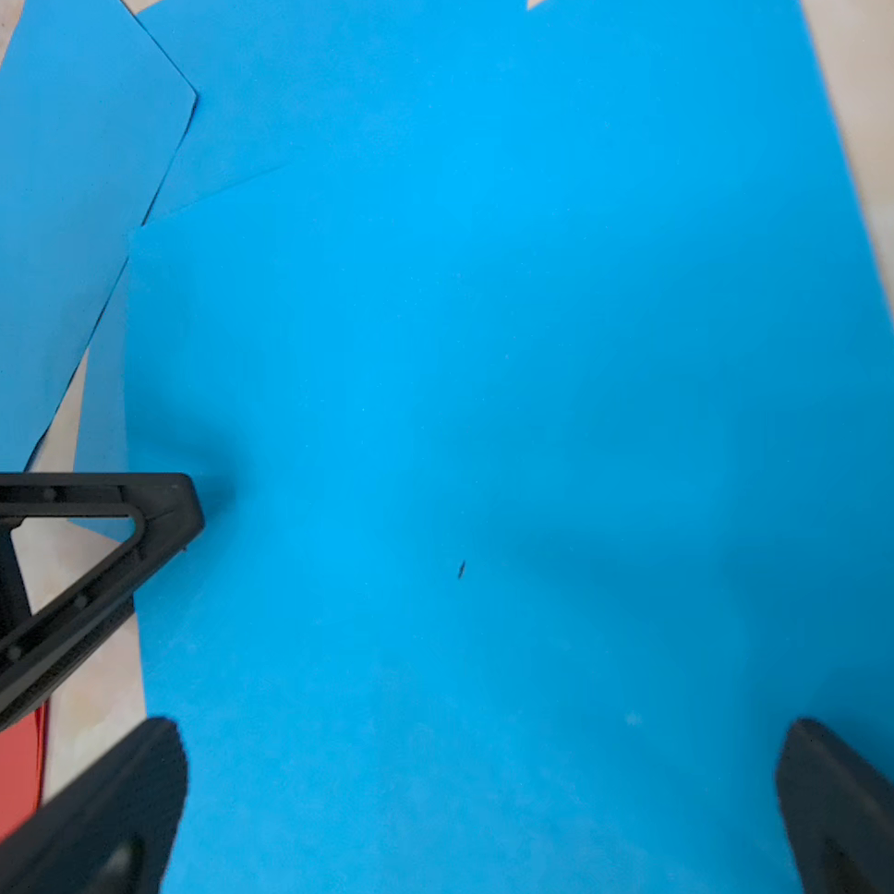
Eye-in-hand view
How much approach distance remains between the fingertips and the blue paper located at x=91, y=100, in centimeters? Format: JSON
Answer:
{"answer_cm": 22.3}
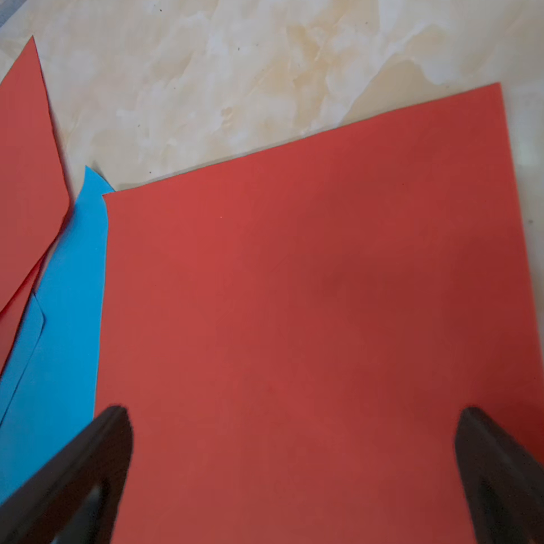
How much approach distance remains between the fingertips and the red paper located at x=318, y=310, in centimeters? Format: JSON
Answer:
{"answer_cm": 4.3}
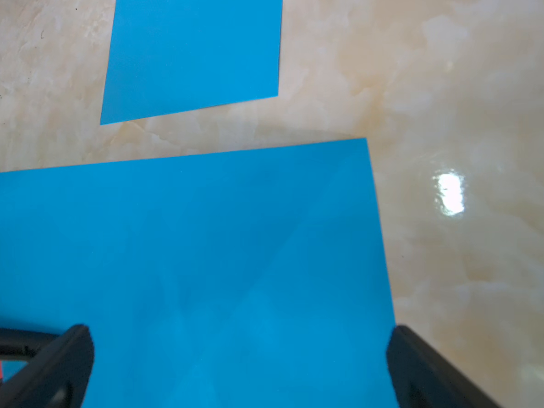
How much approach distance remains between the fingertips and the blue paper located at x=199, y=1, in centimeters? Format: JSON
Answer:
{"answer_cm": 22.2}
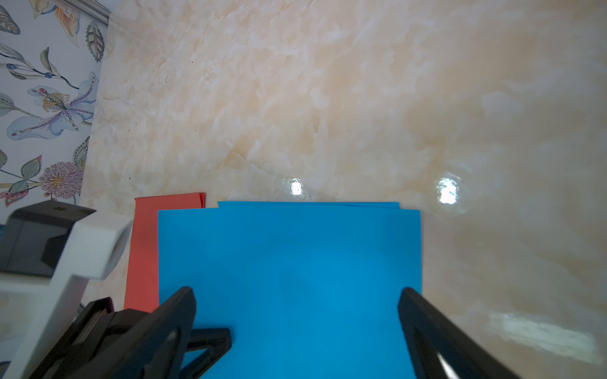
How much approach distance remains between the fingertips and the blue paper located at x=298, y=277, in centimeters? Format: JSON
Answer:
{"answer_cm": 5.5}
